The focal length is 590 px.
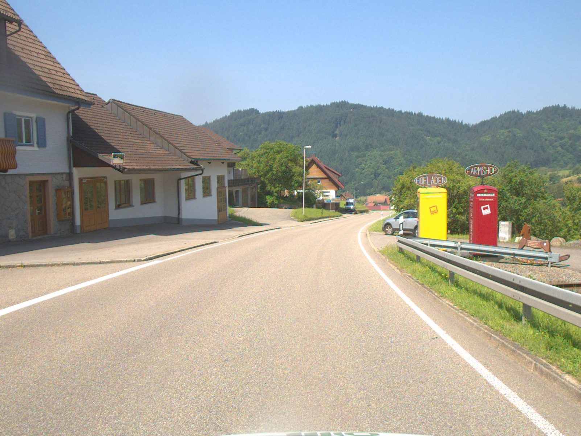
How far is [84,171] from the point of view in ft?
95.8

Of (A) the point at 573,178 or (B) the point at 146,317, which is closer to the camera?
(B) the point at 146,317

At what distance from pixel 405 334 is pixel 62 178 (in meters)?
23.2

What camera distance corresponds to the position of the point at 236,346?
6.79 m

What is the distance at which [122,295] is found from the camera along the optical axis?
419 inches

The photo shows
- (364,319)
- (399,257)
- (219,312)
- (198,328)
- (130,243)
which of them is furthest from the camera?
(130,243)

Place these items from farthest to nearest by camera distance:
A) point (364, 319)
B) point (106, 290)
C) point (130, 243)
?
point (130, 243), point (106, 290), point (364, 319)

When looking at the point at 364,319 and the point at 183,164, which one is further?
the point at 183,164

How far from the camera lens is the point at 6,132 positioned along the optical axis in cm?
2320

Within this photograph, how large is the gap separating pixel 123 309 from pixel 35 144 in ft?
60.8

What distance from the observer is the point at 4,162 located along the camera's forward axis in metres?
21.2

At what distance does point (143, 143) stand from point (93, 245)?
47.3 ft

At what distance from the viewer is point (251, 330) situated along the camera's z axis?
7.76 m

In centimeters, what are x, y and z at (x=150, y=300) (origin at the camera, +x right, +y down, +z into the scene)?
(-237, 134, 1002)

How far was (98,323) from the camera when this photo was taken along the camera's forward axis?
26.3 ft

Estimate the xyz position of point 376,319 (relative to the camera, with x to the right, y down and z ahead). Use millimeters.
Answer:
(1259, 1416, 8551)

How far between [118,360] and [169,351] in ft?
1.83

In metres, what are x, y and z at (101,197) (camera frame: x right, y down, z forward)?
(-9.85, -1.04, 30.82)

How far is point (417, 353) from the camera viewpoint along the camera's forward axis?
21.3 ft

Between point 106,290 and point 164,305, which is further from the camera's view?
point 106,290

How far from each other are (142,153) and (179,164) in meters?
2.90

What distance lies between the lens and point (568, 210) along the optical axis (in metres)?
41.4

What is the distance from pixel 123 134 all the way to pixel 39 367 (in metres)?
31.8
